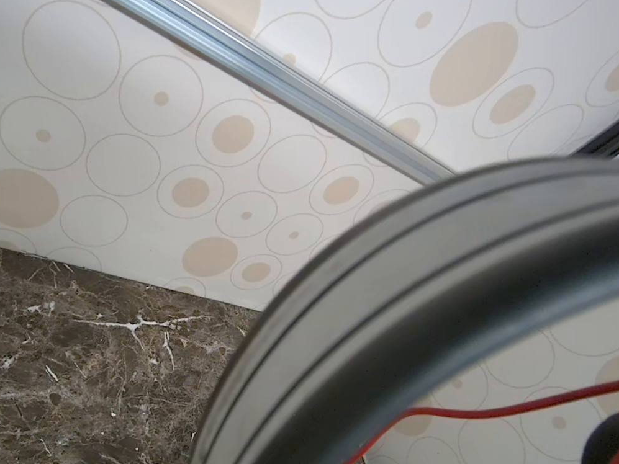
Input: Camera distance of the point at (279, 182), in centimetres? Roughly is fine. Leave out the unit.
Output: 68
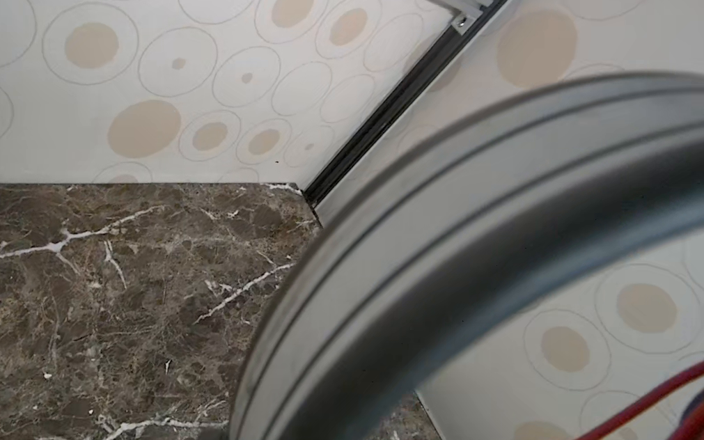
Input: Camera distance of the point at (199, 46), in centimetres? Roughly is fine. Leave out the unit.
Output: 54
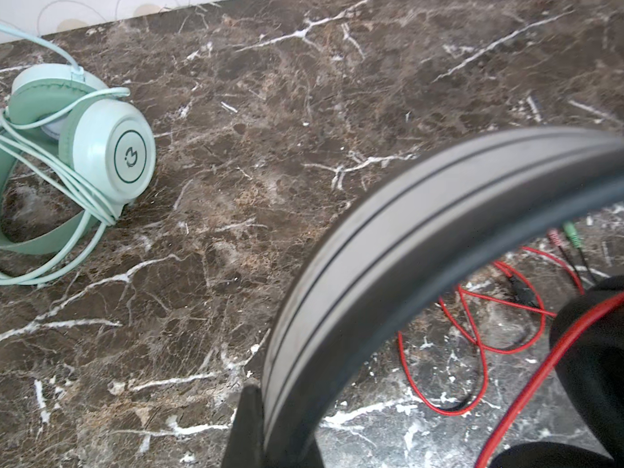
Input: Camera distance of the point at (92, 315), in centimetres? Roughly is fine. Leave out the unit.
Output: 28
